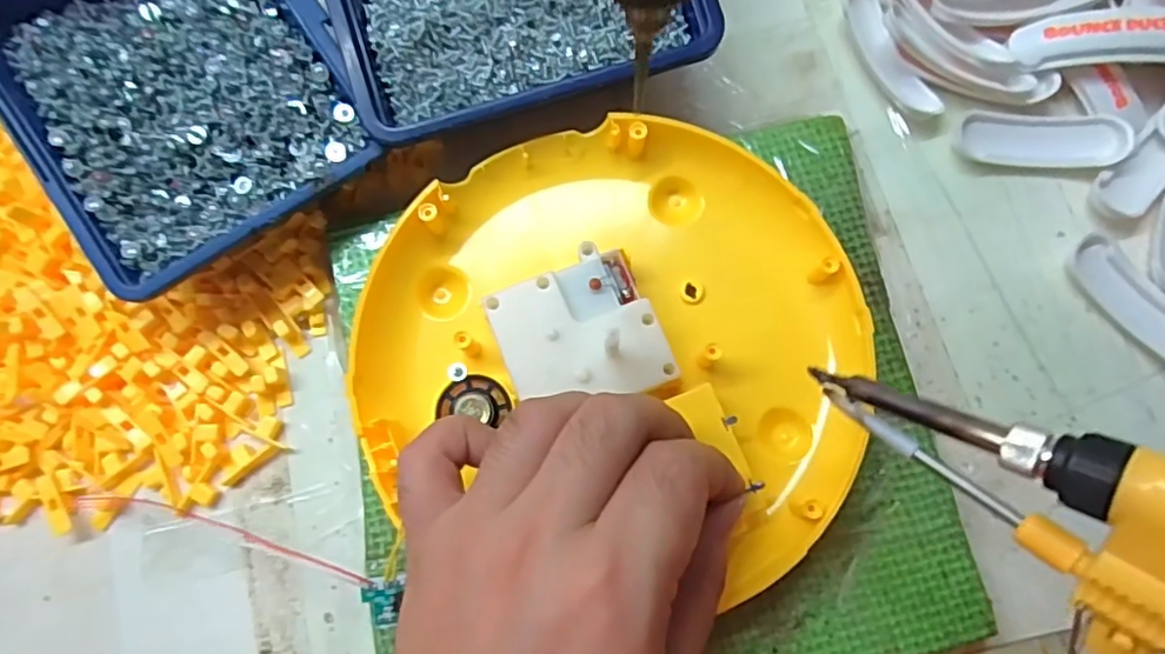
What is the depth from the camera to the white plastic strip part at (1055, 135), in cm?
29.0
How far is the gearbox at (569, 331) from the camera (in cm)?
24.6
